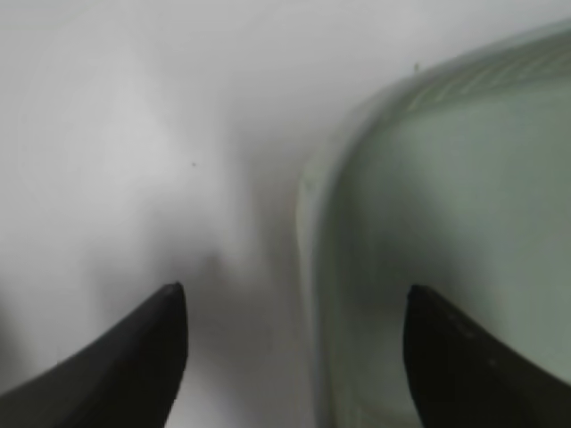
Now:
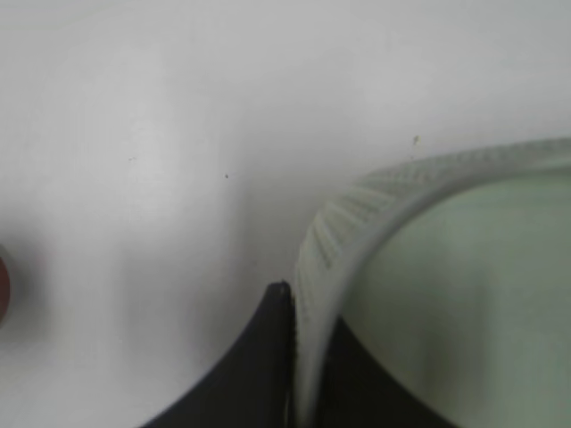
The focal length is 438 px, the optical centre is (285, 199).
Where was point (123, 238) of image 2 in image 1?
[87, 274]
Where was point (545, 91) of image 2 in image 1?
out of view
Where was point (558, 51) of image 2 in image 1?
out of view
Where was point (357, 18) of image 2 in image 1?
out of view
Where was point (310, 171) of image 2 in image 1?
[296, 143]
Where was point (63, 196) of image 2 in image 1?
[0, 240]
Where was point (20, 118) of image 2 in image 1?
out of view
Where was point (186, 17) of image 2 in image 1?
out of view
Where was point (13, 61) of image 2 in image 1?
out of view
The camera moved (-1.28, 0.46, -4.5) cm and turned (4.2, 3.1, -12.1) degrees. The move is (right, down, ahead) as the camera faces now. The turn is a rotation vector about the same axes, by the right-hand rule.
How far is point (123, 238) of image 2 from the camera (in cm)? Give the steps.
In image 1: (87, 274)
Lens distortion: small
Corrected for the turn = (87, 274) rotated by (-4.2, -3.1, 12.1) degrees = (40, 262)
Shift in x = 40 - 123 = -83 px
Pixels from centre = 40 - 285 = -245 px
Depth = (focal length · move right - pixels from centre · move ahead) / shift = (438 · (-1.28) - (-245) · (-4.5)) / (-83) = (-560.64 - 1102.5) / (-83) = -1663.14 / (-83) = 20.0 cm
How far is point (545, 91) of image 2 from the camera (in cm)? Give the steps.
In image 1: out of view, so can't triangulate
Depth ≈ 20.1 cm
